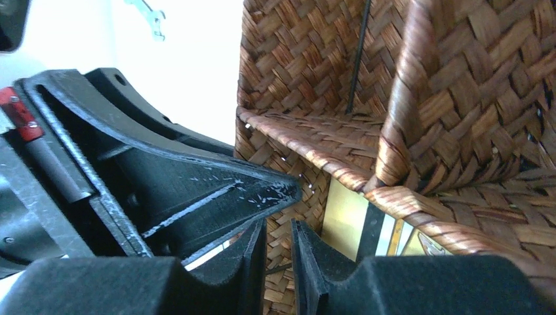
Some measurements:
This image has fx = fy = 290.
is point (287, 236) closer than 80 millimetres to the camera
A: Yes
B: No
B
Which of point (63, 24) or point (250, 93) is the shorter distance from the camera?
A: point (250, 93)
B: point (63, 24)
A
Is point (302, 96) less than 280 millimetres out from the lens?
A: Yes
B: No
A
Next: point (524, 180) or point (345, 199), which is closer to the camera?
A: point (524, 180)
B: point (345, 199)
A
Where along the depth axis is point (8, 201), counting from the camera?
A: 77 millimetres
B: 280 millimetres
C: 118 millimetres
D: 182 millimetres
C
